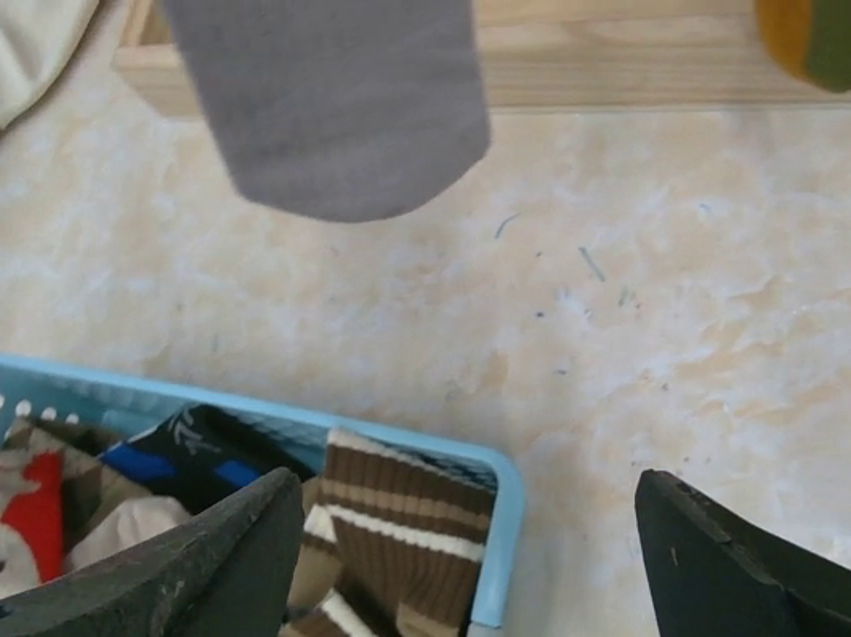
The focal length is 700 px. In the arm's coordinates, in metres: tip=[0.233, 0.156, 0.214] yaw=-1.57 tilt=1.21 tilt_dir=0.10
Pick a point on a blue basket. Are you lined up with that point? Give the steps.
Blue basket: pixel (84, 378)
Spot straight below the gripper: (586, 560)
Gap right in the image ≈ -0.223 m
Gap up in the image ≈ 0.080 m
Image right, in the arm's axes = (cos(yaw), sin(yaw)) = (cos(-1.57), sin(-1.57)) = (0.001, -1.000)
Image up, in the arm's axes = (-sin(yaw), cos(yaw)) = (1.000, 0.001)
Move = gap right * image right + gap up * image up = -0.223 * (0.001, -1.000) + 0.080 * (1.000, 0.001) = (0.080, 0.223) m
New position = tip + move = (0.233, 0.156) + (0.080, 0.223) = (0.313, 0.379) m
Distance to move = sqrt(0.080^2 + 0.223^2) = 0.237 m
Lined up (within 0.02 m)? 0.237 >= 0.02, so no
